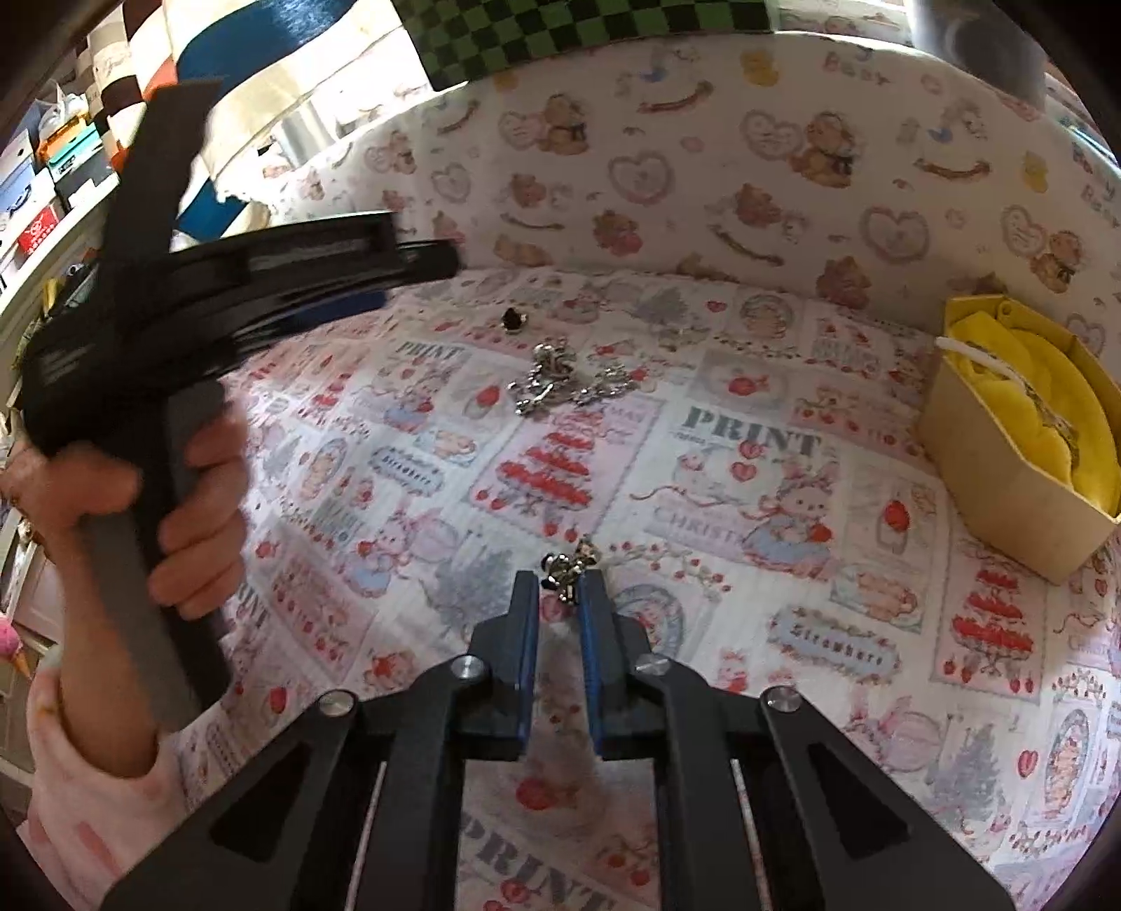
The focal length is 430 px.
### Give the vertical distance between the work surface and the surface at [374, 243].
about 0.096 m

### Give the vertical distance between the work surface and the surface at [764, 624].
about 0.000 m

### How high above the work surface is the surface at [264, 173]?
about 0.168 m

